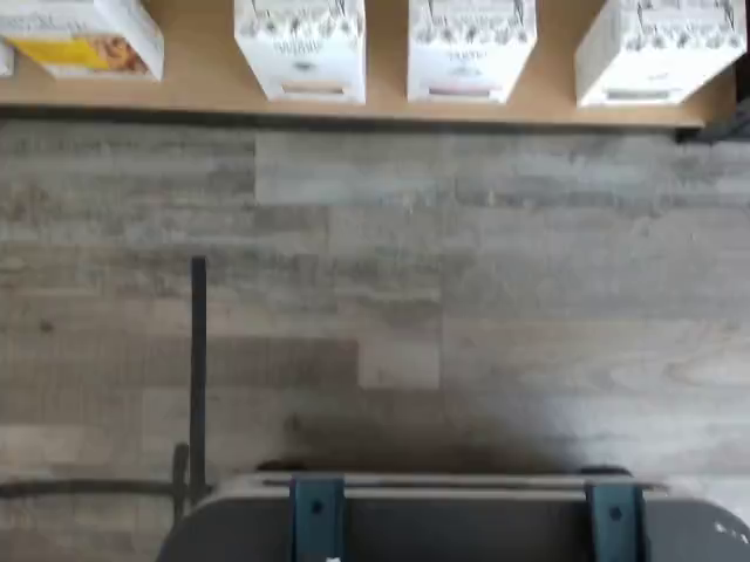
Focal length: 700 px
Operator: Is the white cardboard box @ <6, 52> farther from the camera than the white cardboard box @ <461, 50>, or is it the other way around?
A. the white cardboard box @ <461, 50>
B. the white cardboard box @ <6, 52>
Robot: B. the white cardboard box @ <6, 52>
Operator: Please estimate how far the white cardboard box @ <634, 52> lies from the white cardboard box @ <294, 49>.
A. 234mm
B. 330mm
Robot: B. 330mm
